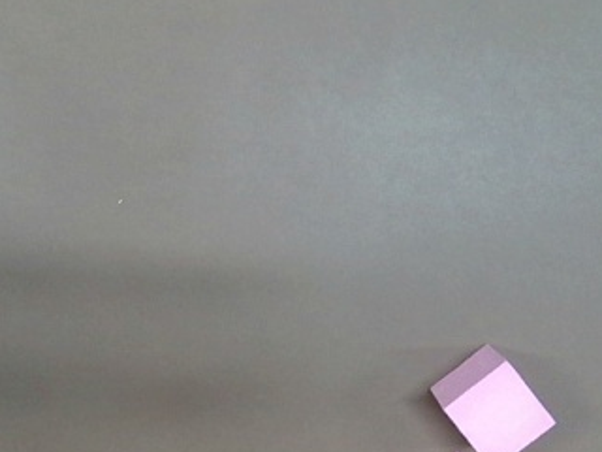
[request] Taking 100 centimeters as the threshold, is the surface at [187, 445] beyond it from the camera?
A. Yes B. No
[reply] B.
[request] depth of the surface at [207, 200]
A. 58.2 centimeters B. 37.6 centimeters C. 90.3 centimeters
[reply] A.
[request] Find the depth of the surface at [535, 396].
A. 118.3 centimeters B. 83.1 centimeters C. 58.4 centimeters D. 168.3 centimeters
[reply] C.
